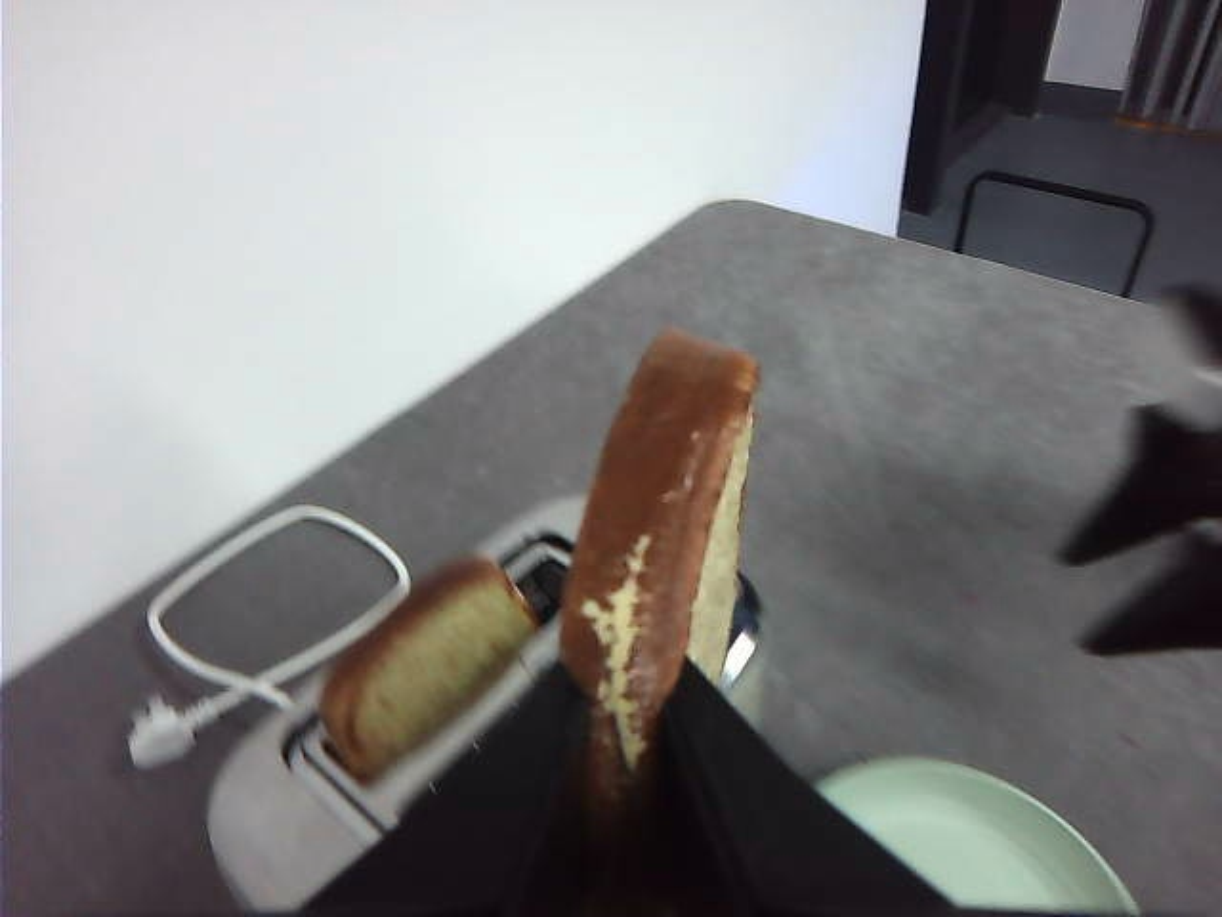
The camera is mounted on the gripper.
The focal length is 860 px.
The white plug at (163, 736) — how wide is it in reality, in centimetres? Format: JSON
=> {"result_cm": 4.4}
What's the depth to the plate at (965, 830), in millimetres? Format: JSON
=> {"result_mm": 513}
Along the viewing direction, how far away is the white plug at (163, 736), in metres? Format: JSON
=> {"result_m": 0.576}
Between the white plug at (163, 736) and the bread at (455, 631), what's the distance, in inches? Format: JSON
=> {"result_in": 12.5}
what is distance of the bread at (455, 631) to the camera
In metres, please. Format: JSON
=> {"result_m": 0.386}
